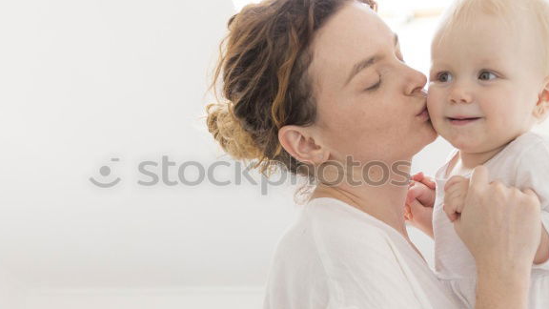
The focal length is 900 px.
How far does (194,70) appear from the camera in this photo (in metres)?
2.77

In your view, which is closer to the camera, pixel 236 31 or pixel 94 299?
pixel 236 31

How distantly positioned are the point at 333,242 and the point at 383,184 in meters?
0.22

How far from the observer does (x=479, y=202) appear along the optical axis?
123 cm

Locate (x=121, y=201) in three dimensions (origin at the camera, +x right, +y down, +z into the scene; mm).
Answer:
(-625, 193, 3661)

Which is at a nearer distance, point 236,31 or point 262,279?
point 236,31

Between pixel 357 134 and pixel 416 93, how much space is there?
12 centimetres

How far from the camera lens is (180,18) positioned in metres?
2.50

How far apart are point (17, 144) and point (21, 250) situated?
3.90 ft

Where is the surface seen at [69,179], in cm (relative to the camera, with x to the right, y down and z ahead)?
(-80, 10, 348)

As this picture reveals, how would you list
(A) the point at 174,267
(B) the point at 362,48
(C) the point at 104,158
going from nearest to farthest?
1. (B) the point at 362,48
2. (C) the point at 104,158
3. (A) the point at 174,267

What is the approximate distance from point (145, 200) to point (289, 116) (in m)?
2.30

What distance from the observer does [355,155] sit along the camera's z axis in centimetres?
139

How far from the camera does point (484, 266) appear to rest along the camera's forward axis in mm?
1186

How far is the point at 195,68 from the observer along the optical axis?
2.76 m

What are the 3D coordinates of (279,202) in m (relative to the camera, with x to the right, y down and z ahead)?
(0.02, 0.20, 3.66)

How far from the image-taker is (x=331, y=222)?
1.27 m

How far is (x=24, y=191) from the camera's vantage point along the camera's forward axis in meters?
3.64

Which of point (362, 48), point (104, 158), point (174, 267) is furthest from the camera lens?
point (174, 267)

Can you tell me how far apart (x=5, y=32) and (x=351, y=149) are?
1439 mm

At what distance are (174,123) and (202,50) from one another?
453 millimetres

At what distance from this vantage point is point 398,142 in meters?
1.39
